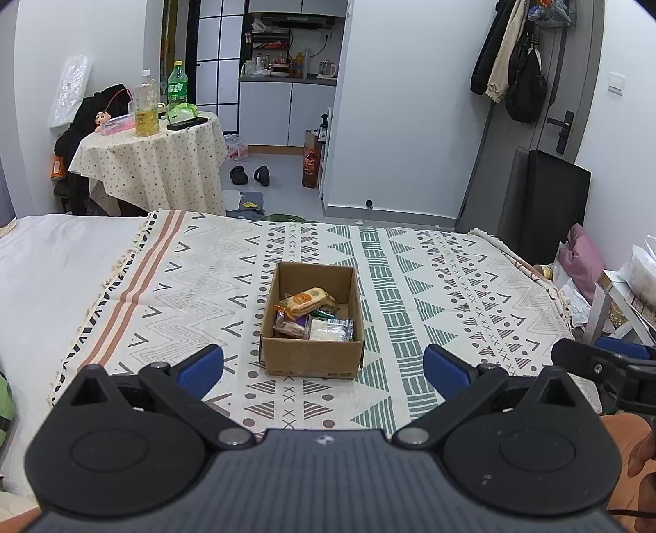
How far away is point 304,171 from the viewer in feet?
7.055

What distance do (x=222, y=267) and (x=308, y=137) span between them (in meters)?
1.999

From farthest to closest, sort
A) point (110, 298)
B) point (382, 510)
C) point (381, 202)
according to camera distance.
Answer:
point (381, 202)
point (110, 298)
point (382, 510)

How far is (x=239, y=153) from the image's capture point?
2548mm

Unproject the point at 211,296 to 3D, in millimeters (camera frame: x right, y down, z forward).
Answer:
(-243, 51, 630)

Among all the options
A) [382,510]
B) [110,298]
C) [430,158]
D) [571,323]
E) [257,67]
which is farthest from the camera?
[257,67]

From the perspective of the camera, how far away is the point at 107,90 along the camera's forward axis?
1.116m

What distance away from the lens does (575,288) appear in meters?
0.694

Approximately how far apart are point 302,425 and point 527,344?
0.529m

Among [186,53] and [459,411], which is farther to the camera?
[186,53]

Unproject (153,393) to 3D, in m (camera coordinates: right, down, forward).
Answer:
(-0.049, 0.035, 0.073)

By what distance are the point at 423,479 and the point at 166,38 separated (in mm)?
3723

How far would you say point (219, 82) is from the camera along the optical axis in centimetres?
270.6

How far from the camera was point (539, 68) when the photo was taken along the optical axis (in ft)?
3.105

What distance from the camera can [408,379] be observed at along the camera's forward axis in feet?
1.654

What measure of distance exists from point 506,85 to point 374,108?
756 mm

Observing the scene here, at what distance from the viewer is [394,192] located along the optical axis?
1.862 meters

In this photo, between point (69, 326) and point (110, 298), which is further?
point (110, 298)

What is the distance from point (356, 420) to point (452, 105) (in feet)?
5.766

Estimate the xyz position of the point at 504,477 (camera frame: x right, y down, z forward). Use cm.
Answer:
(3.5, 3.9, 4.1)

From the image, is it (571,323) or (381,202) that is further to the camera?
(381,202)

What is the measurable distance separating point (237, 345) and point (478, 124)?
184.2cm

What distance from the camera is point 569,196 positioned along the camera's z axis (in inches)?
32.73
